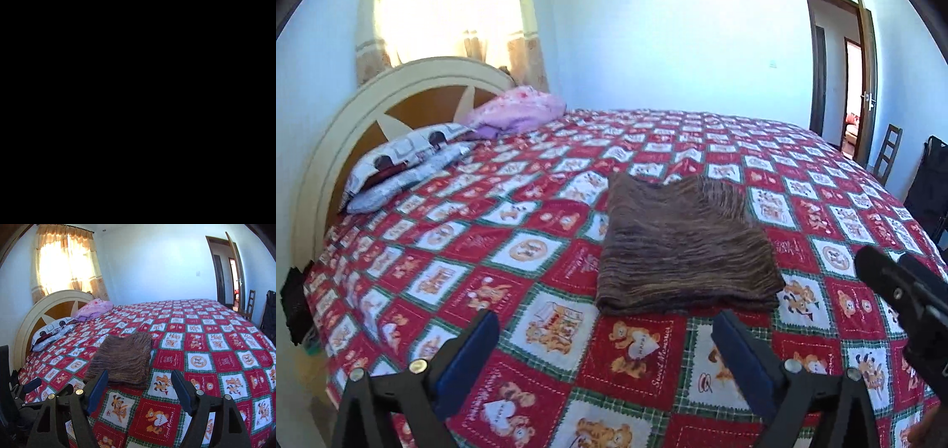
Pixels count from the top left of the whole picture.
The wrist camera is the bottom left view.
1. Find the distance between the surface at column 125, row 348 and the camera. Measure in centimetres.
37.7 centimeters or so.
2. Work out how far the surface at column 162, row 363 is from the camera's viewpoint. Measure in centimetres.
Somewhere near 31.3 centimeters.
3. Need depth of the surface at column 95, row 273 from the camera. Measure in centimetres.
Somewhere near 168.7 centimeters.
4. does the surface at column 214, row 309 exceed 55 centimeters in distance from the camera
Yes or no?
Yes.
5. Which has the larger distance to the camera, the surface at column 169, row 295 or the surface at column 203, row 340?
That's the surface at column 169, row 295.
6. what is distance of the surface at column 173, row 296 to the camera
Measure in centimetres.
Somewhere near 212.5 centimeters.
